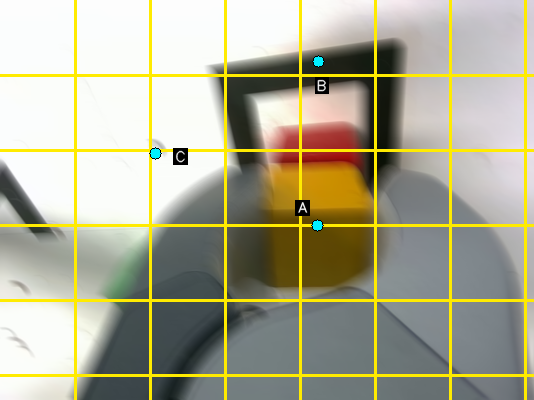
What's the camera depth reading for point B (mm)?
169
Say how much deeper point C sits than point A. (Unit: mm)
95
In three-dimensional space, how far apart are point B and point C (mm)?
116
